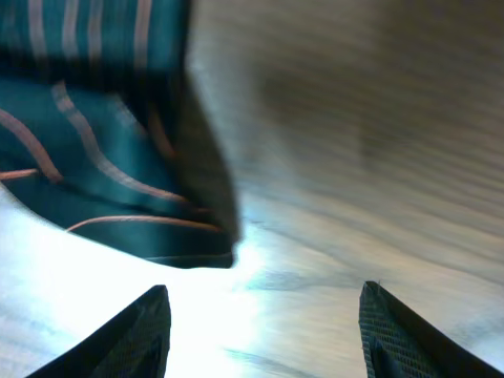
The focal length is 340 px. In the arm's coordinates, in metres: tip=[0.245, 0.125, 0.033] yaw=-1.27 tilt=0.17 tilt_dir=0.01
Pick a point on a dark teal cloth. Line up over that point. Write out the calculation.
Dark teal cloth: pixel (57, 75)
Going straight down, the gripper lands at: (257, 240)
Error right in the picture ≈ -0.071 m
Error up in the picture ≈ 0.065 m
Picture right, in the arm's axes = (cos(yaw), sin(yaw)) = (cos(-1.27), sin(-1.27)) = (0.296, -0.955)
Picture up, in the arm's axes = (-sin(yaw), cos(yaw)) = (0.955, 0.296)
Move = error right * picture right + error up * picture up = -0.071 * (0.296, -0.955) + 0.065 * (0.955, 0.296) = (0.041, 0.087) m
New position = tip + move = (0.245, 0.125) + (0.041, 0.087) = (0.286, 0.212) m
Distance to move = sqrt(0.041^2 + 0.087^2) = 0.096 m
Already lined up (within 0.02 m)? 0.096 >= 0.02, so no
